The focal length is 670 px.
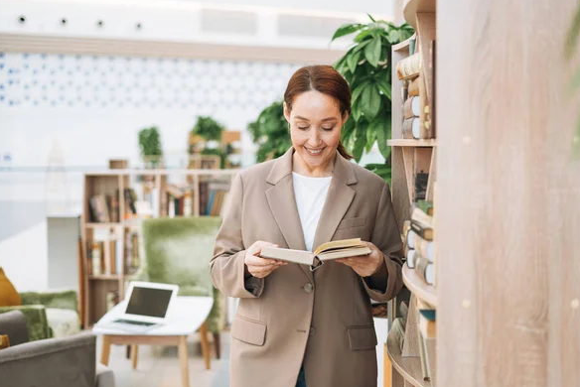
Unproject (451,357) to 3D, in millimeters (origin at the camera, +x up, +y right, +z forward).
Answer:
(-362, 355, 1467)

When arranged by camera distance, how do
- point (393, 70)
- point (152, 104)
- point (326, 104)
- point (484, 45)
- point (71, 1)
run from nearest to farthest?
1. point (484, 45)
2. point (326, 104)
3. point (393, 70)
4. point (71, 1)
5. point (152, 104)

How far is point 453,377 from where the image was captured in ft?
4.83

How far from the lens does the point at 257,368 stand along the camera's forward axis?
82.3 inches

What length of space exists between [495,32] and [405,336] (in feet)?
4.00

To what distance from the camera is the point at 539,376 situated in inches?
57.3

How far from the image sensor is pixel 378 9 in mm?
9414

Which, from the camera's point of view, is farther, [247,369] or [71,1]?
[71,1]

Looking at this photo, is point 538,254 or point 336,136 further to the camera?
point 336,136

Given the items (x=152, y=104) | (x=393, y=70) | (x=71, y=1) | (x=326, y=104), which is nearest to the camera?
(x=326, y=104)

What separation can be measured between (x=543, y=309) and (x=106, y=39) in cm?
837

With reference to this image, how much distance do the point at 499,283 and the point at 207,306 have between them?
376cm

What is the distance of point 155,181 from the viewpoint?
670 cm

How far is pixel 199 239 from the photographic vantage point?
18.1 feet

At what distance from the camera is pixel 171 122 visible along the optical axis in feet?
37.2

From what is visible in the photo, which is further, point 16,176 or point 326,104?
point 16,176

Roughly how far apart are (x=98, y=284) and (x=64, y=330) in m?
1.93

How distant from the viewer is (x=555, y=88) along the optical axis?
1.43m

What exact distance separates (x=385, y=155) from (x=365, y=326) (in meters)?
1.18

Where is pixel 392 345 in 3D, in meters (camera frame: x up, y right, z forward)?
(-0.55, 0.37, 2.40)

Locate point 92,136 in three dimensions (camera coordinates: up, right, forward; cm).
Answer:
(96, -333, 1127)

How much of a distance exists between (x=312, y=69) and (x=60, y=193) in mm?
8887

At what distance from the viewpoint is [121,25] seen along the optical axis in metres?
9.03
